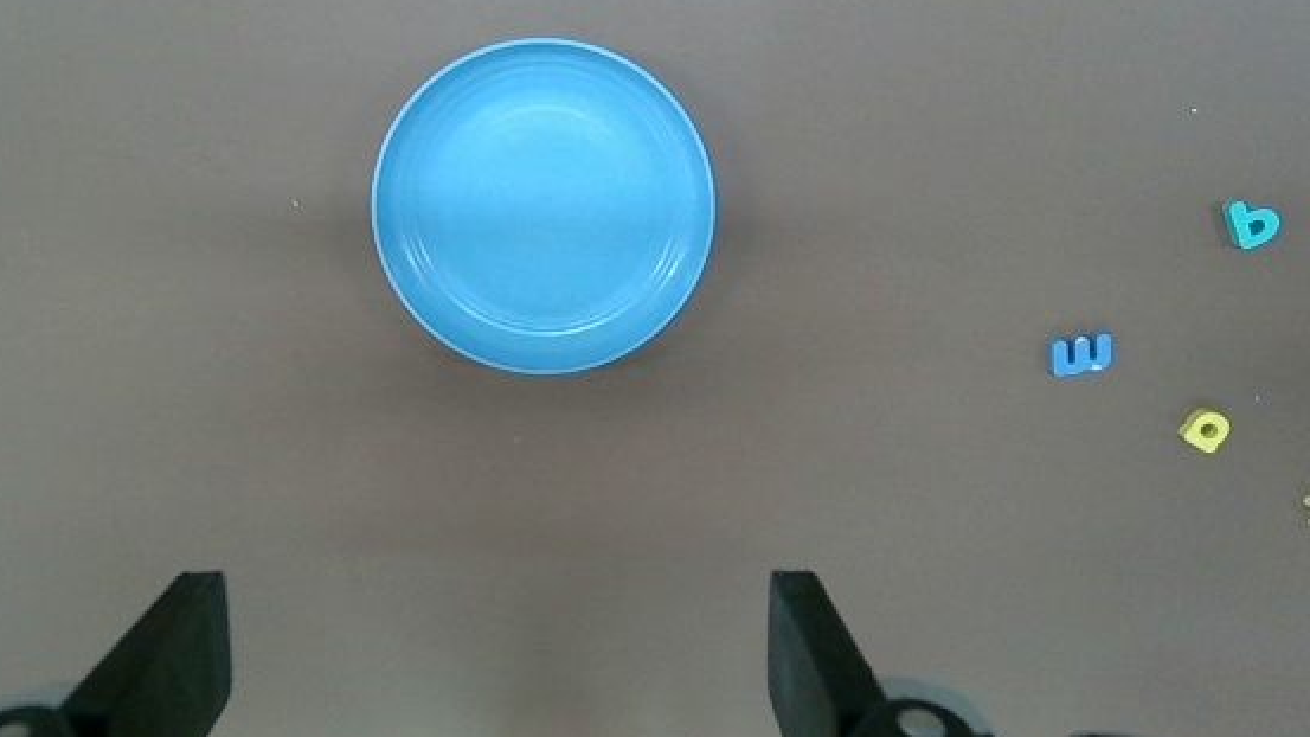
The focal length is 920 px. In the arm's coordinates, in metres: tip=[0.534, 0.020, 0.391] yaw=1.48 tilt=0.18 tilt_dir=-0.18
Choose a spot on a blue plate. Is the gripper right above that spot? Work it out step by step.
Blue plate: at (543, 188)
Going straight down, the gripper lands at: (551, 175)
Gap right in the picture ≈ -0.005 m
Gap up in the picture ≈ -0.008 m
Picture right, in the arm's axes = (cos(yaw), sin(yaw)) = (cos(1.48), sin(1.48)) = (0.091, 0.996)
Picture up, in the arm's axes = (-sin(yaw), cos(yaw)) = (-0.996, 0.091)
Move = gap right × picture right + gap up × picture up = -0.005 × (0.091, 0.996) + (-0.008) × (-0.996, 0.091) = (0.008, -0.006) m
New position = tip + move = (0.534, 0.020) + (0.008, -0.006) = (0.542, 0.014) m
Length of the move = √(0.008² + (-0.006)²) = 0.010 m
Lined up (within 0.02 m)? 0.010 < 0.02, so yes
